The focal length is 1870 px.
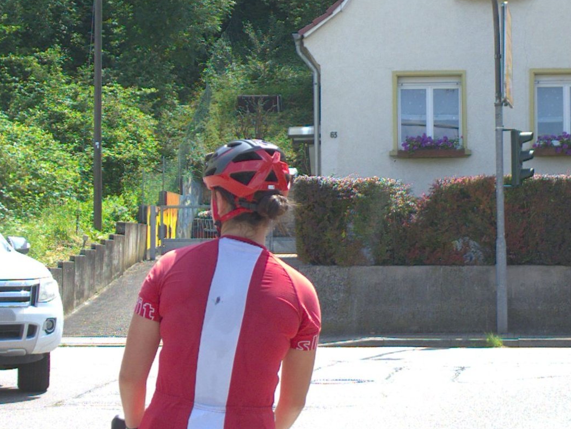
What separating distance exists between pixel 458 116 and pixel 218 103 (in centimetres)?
2197

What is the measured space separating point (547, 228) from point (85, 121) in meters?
20.4

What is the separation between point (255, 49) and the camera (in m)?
63.6

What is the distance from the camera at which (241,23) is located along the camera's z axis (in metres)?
65.0

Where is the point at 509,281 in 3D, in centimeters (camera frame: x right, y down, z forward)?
(354, 105, 2955)

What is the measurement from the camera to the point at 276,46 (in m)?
60.1

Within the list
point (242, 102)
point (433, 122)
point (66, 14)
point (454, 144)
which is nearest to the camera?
point (454, 144)

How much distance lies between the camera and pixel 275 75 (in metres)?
60.9

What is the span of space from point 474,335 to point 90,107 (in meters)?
21.3

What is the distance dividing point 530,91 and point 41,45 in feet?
76.3

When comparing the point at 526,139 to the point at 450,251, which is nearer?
the point at 450,251

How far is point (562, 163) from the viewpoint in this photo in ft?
114

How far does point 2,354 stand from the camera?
16.3 m

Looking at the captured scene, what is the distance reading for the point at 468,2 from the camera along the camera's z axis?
35042 mm

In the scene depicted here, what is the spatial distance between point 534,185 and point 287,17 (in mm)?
37007

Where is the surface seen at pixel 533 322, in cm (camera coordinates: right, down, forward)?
(391, 170, 2946)

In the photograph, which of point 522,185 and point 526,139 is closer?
point 522,185

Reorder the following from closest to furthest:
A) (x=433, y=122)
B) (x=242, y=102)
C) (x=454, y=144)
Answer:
1. (x=454, y=144)
2. (x=433, y=122)
3. (x=242, y=102)

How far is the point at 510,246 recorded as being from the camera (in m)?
29.7

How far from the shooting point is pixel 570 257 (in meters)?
29.5

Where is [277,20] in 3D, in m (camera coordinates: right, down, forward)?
(-0.26, -6.73, 65.45)

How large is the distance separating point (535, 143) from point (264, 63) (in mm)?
32570

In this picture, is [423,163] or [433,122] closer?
[423,163]
